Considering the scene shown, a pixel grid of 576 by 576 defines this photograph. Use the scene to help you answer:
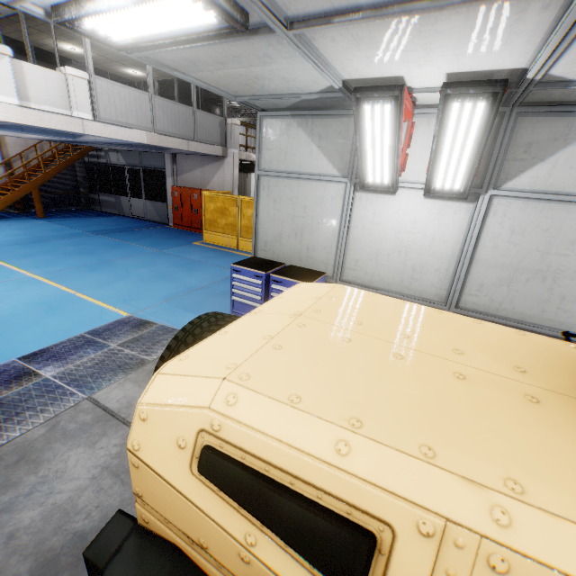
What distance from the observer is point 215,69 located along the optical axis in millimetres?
3564

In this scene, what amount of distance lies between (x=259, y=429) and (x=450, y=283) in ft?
15.4

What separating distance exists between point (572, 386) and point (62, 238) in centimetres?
1526

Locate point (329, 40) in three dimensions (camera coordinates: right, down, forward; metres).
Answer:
(0.37, -2.21, 2.58)

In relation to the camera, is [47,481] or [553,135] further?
[553,135]

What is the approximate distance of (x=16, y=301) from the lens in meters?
6.49

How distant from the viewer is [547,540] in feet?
2.43

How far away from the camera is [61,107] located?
25.8 ft

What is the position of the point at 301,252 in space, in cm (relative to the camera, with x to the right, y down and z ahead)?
(27, -72, 587)

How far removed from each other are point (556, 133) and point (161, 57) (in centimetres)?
496

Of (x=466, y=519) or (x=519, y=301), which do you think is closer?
(x=466, y=519)

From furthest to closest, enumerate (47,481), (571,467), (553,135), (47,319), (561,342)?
(47,319), (553,135), (47,481), (561,342), (571,467)

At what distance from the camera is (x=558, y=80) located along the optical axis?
2.99 metres

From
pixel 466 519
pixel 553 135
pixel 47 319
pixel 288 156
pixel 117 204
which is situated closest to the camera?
pixel 466 519

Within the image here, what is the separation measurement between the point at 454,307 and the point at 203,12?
489 cm

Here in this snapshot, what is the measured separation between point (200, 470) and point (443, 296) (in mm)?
4832

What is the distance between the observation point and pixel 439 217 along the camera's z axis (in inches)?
179

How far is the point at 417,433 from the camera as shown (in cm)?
99

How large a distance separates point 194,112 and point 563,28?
1238cm

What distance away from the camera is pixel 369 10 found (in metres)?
2.08

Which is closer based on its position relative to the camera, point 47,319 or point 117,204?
point 47,319

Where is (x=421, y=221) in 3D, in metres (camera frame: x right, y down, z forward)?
(2.18, -1.08, 4.70)

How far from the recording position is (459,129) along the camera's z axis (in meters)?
3.48
